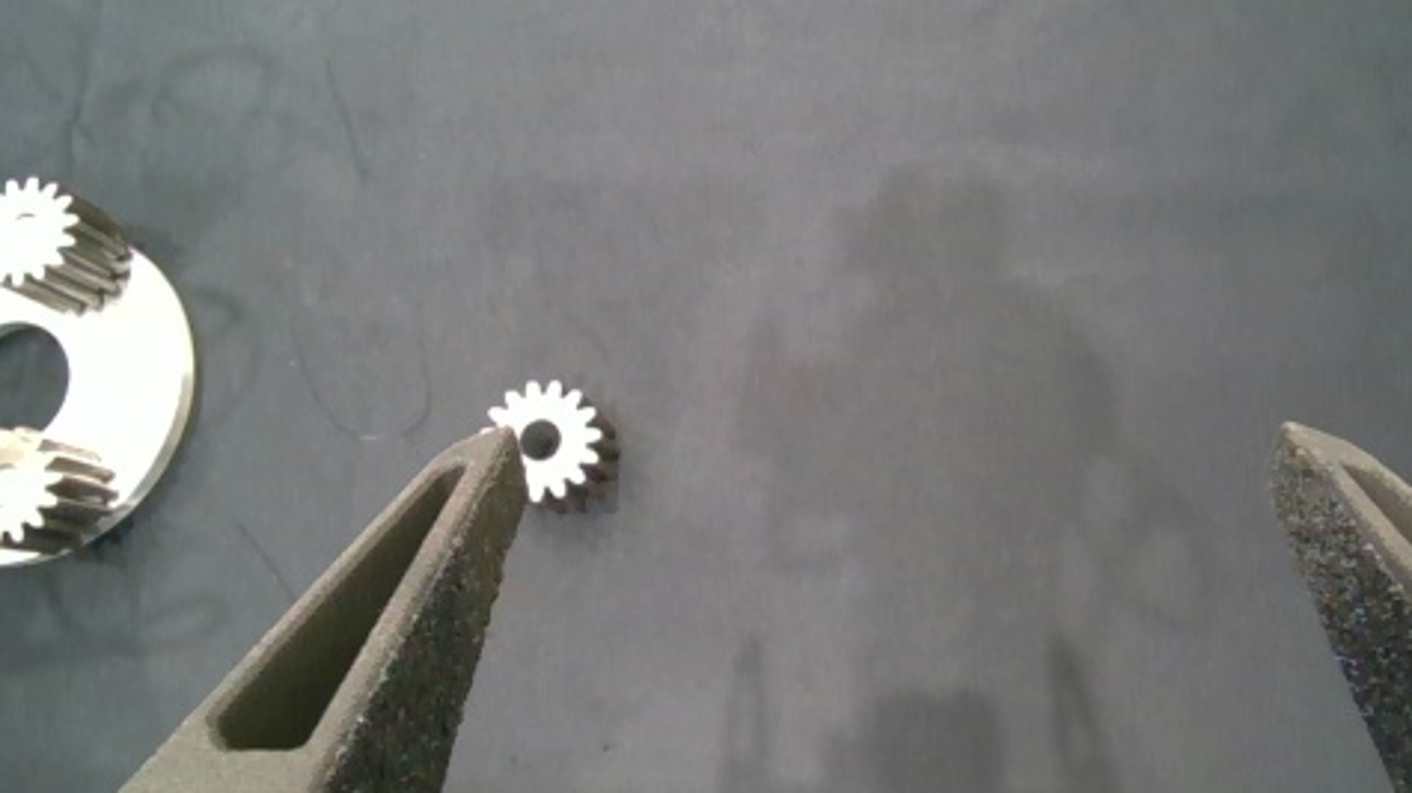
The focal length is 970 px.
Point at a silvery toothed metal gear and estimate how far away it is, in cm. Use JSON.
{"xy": [566, 438], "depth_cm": 32.8}
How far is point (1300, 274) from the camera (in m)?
0.344
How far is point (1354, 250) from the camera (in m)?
0.344
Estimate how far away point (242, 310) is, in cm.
37.3
